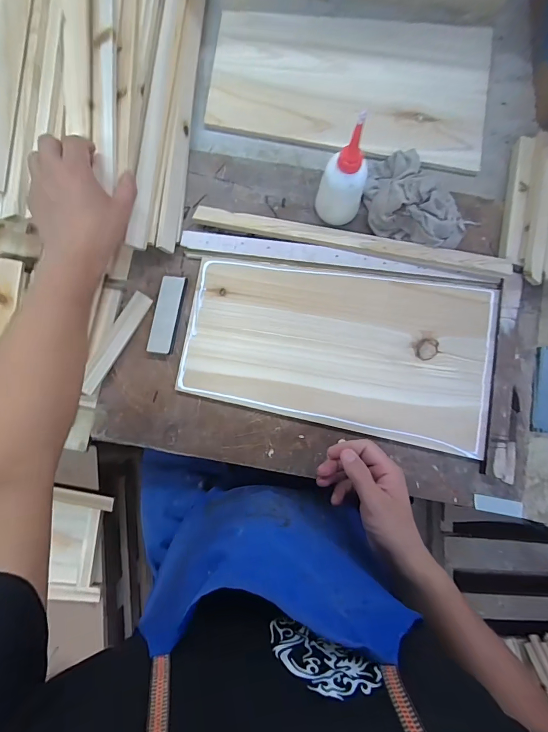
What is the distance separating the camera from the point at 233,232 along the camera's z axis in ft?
1.75

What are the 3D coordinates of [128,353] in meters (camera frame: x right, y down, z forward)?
(-0.208, -0.018, 0.512)

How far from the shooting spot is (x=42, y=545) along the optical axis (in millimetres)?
303

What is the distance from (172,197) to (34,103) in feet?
0.61

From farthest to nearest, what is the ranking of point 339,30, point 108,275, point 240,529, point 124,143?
1. point 339,30
2. point 108,275
3. point 124,143
4. point 240,529

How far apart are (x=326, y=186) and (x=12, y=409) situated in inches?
17.20

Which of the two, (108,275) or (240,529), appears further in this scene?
(108,275)

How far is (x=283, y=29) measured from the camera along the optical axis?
58.4 centimetres

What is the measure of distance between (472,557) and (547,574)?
0.24 m

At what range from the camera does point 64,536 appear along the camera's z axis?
735 millimetres

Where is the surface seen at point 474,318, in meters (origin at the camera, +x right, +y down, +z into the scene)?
(0.285, -0.068, 0.511)

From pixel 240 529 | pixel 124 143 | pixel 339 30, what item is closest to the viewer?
pixel 240 529

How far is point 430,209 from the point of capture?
1.604 ft

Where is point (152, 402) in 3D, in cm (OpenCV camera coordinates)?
(-17.1, 5.2, 50.3)

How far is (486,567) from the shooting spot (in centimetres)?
105.6

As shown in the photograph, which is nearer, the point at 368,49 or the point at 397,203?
the point at 397,203

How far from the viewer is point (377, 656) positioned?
236 mm

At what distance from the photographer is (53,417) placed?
1.102 ft

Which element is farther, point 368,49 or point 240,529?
point 368,49

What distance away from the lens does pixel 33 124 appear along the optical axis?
1.445ft

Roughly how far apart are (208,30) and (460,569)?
1398 mm

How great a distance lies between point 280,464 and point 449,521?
834 millimetres

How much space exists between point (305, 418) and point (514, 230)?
0.40 meters
